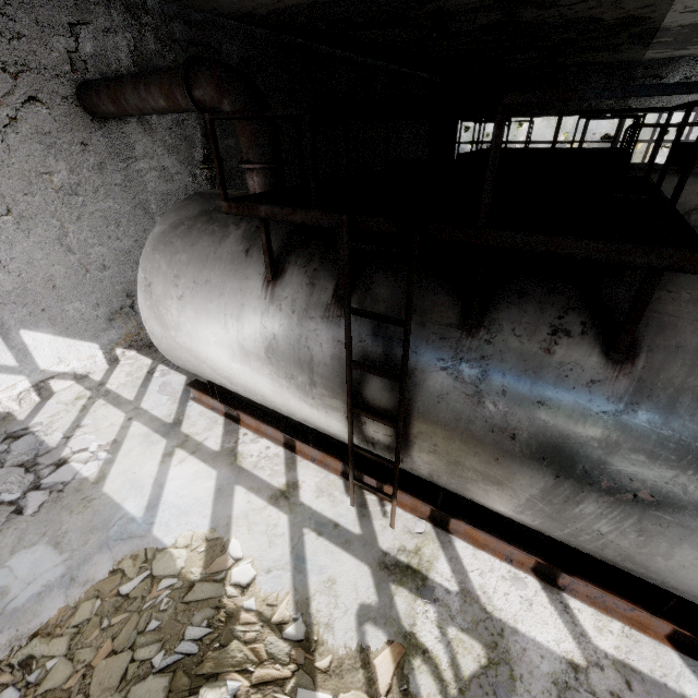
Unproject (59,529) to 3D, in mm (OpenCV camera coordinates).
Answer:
(-3986, 2485, 4805)

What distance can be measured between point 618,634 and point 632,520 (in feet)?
6.49

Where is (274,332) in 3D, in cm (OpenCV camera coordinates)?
(-91, -21, 425)

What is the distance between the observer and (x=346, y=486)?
5.29 m

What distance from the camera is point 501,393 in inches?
119

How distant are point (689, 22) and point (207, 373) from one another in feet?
50.9

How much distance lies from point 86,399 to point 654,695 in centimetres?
940

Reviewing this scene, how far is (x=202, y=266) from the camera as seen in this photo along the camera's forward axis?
15.9ft

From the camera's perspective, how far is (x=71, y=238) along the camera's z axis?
6.94 meters

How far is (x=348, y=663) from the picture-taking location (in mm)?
3518

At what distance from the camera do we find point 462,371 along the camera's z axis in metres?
3.18

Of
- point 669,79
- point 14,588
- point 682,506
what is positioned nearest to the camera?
point 682,506

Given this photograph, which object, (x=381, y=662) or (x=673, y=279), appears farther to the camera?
(x=381, y=662)

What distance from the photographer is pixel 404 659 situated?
3539 millimetres

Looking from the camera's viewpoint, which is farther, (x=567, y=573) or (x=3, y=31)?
(x=3, y=31)

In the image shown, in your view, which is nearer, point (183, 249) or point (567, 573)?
point (567, 573)

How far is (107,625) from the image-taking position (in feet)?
12.5

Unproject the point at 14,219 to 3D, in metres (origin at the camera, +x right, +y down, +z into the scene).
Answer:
(-5.91, -2.29, 6.17)

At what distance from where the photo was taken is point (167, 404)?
23.0 ft

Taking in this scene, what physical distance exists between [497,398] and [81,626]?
16.5 feet

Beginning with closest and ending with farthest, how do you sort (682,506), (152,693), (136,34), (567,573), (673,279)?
1. (682,506)
2. (673,279)
3. (152,693)
4. (567,573)
5. (136,34)

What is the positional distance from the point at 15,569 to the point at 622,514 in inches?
264

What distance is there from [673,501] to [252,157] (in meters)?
5.91
